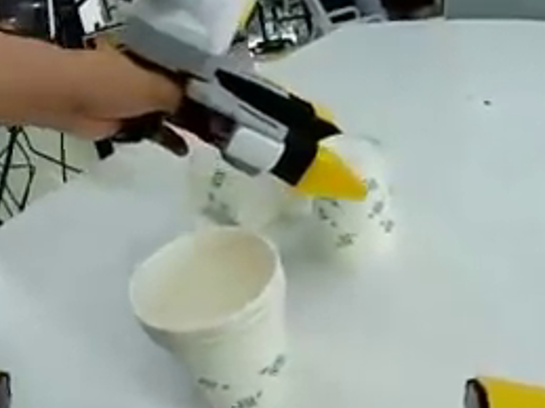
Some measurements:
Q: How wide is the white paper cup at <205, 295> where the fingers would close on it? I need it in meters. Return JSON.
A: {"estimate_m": 0.065}
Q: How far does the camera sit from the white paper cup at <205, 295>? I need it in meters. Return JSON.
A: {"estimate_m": 0.216}
